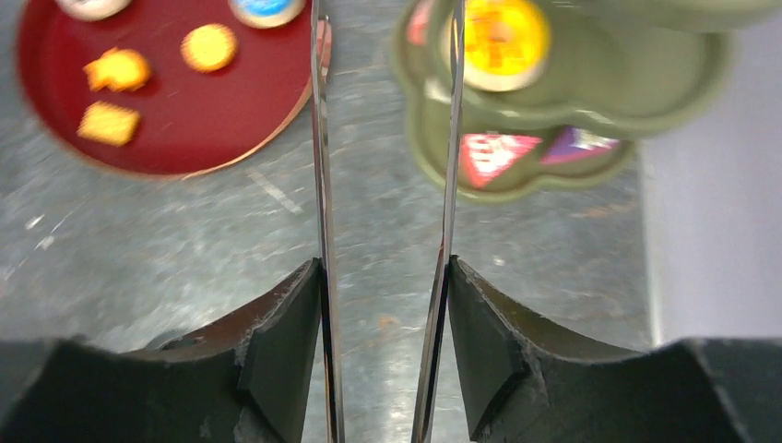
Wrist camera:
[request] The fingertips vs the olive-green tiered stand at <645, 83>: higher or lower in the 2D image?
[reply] Lower
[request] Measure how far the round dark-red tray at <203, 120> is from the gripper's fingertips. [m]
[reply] Around 0.336 m
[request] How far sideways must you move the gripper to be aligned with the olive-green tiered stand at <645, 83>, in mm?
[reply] 180 mm right
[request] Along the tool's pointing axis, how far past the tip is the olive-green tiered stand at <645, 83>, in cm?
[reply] Around 16.7 cm
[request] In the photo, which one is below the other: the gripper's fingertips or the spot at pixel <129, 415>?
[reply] The spot at pixel <129, 415>
